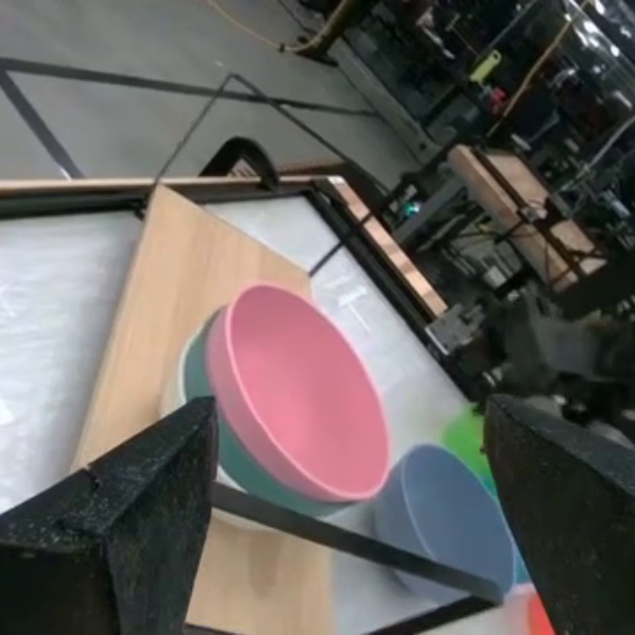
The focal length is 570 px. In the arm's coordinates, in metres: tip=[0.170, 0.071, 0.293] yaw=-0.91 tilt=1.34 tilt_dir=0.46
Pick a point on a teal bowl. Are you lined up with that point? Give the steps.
Teal bowl: pixel (244, 470)
Going straight down, the gripper lands: below the image
Offset right in the image ≈ 0.076 m
Offset up in the image ≈ 0.122 m
Image right, in the arm's axes = (cos(yaw), sin(yaw)) = (cos(-0.91), sin(-0.91)) = (0.614, -0.790)
Image up, in the arm's axes = (-sin(yaw), cos(yaw)) = (0.790, 0.614)
Move = offset right * image right + offset up * image up = 0.076 * (0.614, -0.790) + 0.122 * (0.790, 0.614) = (0.143, 0.015) m
Goal = tip + move = (0.170, 0.071) + (0.143, 0.015) = (0.313, 0.086) m
Length of the move = sqrt(0.143^2 + 0.015^2) = 0.144 m
Lined up (within 0.02 m)? 0.144 >= 0.02, so no
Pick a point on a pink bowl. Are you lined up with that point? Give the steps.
Pink bowl: pixel (290, 380)
Going straight down, the gripper lands: below the image
Offset right in the image ≈ 0.107 m
Offset up in the image ≈ 0.216 m
Image right, in the arm's axes = (cos(yaw), sin(yaw)) = (cos(-0.91), sin(-0.91)) = (0.614, -0.790)
Image up, in the arm's axes = (-sin(yaw), cos(yaw)) = (0.790, 0.614)
Move = offset right * image right + offset up * image up = 0.107 * (0.614, -0.790) + 0.216 * (0.790, 0.614) = (0.236, 0.048) m
Goal = tip + move = (0.170, 0.071) + (0.236, 0.048) = (0.406, 0.119) m
Length of the move = sqrt(0.236^2 + 0.048^2) = 0.241 m
Lined up (within 0.02 m)? 0.241 >= 0.02, so no
